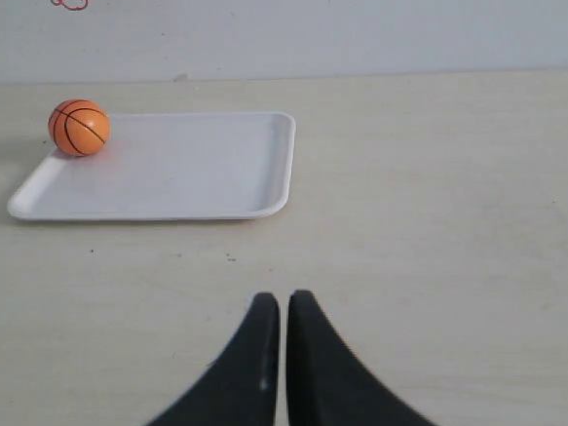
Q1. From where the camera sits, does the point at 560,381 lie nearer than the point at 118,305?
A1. Yep.

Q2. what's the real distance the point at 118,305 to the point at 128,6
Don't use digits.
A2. Forty-three centimetres.

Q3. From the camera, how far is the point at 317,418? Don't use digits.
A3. Seven centimetres.

